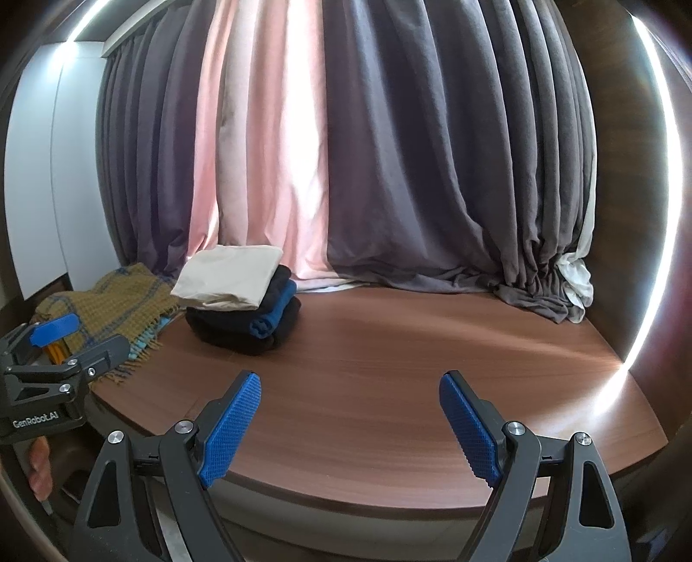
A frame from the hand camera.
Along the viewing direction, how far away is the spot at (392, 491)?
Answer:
In camera coordinates, the spot at (392, 491) has a depth of 0.290 m.
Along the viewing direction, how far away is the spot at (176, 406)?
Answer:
In camera coordinates, the spot at (176, 406) has a depth of 0.393 m.
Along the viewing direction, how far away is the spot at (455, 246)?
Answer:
In camera coordinates, the spot at (455, 246) has a depth of 0.706 m.
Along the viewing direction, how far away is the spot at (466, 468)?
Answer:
In camera coordinates, the spot at (466, 468) has a depth of 0.296 m.
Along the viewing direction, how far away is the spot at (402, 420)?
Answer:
In camera coordinates, the spot at (402, 420) has a depth of 0.380 m.
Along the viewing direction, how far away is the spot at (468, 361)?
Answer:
In camera coordinates, the spot at (468, 361) has a depth of 0.489 m.
